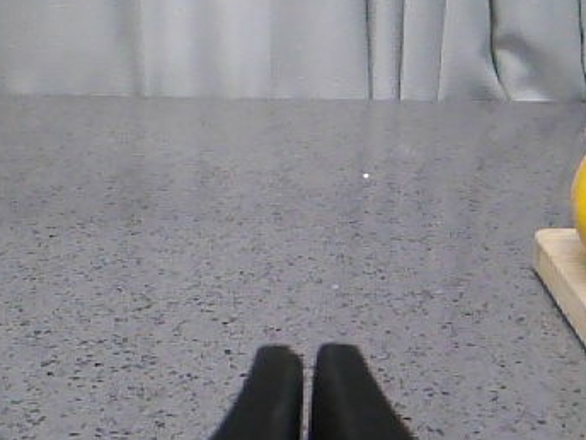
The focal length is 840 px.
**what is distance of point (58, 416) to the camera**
Roughly 29.5 cm.

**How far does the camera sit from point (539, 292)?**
Roughly 38.2 cm.

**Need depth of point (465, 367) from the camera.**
Roughly 32.4 cm.

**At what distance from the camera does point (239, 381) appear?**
Roughly 31.5 cm.

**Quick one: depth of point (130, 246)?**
Roughly 42.5 cm.

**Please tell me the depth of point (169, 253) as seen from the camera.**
Roughly 41.9 cm.

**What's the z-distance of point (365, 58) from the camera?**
Roughly 71.5 cm.

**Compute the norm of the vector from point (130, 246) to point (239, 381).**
Roughly 13.5 cm.

